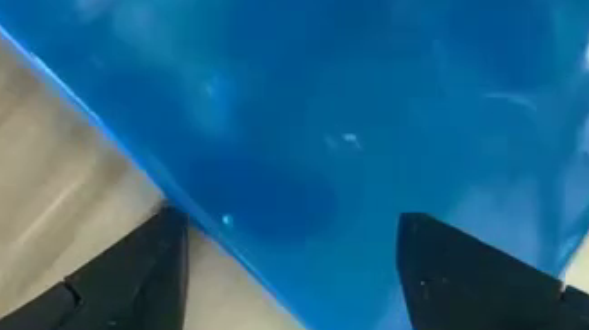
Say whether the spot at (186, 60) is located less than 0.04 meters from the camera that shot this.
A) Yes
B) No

B

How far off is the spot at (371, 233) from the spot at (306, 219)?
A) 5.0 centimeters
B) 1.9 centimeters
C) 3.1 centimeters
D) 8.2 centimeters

B

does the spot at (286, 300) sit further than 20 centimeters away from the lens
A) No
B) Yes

A

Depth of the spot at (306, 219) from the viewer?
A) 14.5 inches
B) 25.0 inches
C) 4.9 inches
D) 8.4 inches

C

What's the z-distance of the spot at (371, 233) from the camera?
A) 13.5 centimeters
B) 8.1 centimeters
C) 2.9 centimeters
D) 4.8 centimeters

A

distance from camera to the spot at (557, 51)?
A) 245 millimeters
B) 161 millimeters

B

